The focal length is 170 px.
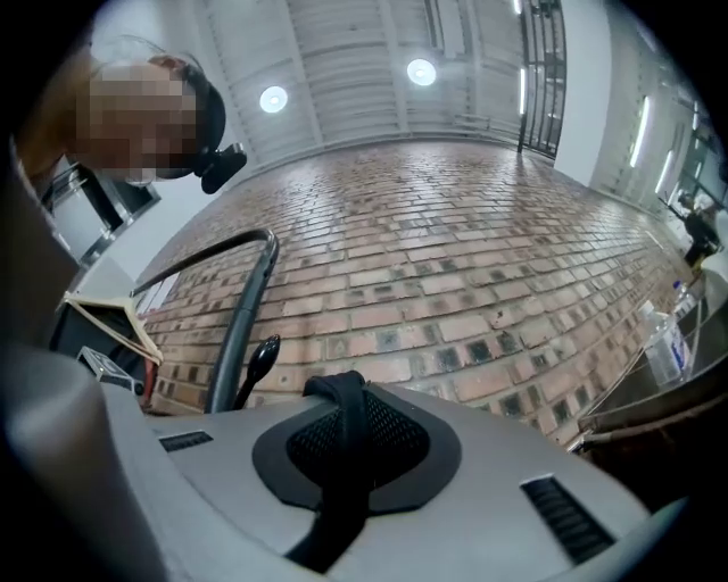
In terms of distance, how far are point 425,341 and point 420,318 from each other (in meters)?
0.05

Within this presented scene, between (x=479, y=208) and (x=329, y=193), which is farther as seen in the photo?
(x=329, y=193)

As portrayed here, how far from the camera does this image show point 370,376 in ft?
1.01

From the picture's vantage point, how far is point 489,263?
0.44m

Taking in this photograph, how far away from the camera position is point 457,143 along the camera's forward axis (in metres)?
2.15

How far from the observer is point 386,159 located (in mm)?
1473

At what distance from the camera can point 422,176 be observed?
0.99m

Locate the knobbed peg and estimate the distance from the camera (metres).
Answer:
[263, 352], 0.131 metres

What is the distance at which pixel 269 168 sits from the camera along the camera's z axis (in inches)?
119.00

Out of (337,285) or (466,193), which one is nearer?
(337,285)

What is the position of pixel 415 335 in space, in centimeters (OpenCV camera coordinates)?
(10.8, 9.9, 34.7)

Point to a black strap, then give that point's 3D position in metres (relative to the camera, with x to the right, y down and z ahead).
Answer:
(355, 423), at (-0.005, 0.079, 0.086)

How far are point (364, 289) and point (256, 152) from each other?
189.85 inches

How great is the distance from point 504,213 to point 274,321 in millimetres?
992

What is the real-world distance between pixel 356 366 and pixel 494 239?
604mm

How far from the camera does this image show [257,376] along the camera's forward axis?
12.6 centimetres

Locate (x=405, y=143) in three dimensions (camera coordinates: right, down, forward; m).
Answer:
(0.682, -2.428, 2.317)

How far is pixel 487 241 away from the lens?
1.654 feet

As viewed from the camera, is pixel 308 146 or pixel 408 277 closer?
pixel 408 277
